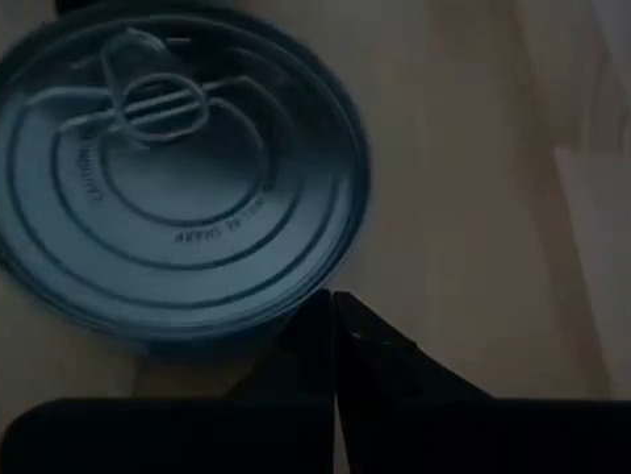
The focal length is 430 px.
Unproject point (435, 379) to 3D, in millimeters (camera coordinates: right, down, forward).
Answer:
(18, 21, 64)

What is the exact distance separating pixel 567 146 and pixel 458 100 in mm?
47

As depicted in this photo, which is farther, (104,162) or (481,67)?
(481,67)

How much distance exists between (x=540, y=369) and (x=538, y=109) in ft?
0.345

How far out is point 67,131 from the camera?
0.294 feet

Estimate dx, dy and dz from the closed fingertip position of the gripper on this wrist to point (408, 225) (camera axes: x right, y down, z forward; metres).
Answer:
(0.023, -0.024, 0.027)

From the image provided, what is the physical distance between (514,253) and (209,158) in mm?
104

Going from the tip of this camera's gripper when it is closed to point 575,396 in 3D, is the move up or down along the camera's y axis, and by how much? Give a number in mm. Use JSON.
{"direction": "down", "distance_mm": 27}

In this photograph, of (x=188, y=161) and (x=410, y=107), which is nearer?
(x=188, y=161)

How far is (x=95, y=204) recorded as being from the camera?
88 millimetres

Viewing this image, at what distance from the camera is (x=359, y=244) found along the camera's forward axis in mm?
130

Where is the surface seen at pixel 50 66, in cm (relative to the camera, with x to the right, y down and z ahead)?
(-5.8, -3.7, 9.1)

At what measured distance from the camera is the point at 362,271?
12.6cm

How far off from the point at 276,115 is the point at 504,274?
8.9cm

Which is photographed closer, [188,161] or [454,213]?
[188,161]

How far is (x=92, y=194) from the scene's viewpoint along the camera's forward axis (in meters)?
0.088

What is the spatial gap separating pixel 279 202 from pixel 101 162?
0.129 ft

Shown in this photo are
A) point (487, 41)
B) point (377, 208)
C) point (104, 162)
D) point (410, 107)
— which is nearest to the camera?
point (104, 162)

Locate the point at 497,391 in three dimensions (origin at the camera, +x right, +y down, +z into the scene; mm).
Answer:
(51, 44, 121)

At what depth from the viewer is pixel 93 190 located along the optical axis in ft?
0.291

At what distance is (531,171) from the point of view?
16.0cm

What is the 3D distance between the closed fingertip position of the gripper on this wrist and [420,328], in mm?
28

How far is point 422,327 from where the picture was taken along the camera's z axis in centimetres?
12.4

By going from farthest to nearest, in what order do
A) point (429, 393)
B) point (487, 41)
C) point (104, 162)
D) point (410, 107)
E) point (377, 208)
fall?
1. point (487, 41)
2. point (410, 107)
3. point (377, 208)
4. point (104, 162)
5. point (429, 393)

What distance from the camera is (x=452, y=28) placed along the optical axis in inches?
7.24

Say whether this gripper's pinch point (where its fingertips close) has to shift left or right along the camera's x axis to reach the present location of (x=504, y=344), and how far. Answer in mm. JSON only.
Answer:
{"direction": "right", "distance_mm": 50}

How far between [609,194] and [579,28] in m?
0.095
